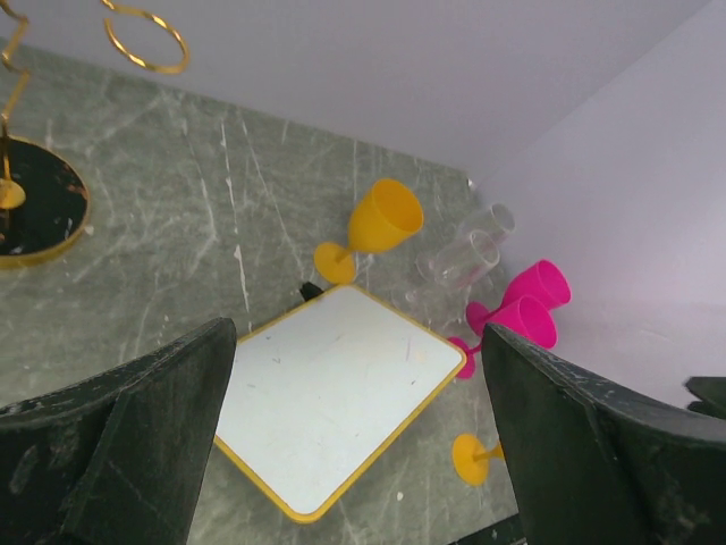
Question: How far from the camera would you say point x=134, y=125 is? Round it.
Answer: approximately 0.60 meters

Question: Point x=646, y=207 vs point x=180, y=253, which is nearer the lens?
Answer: point x=180, y=253

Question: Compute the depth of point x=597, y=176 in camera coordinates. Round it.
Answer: approximately 0.86 meters

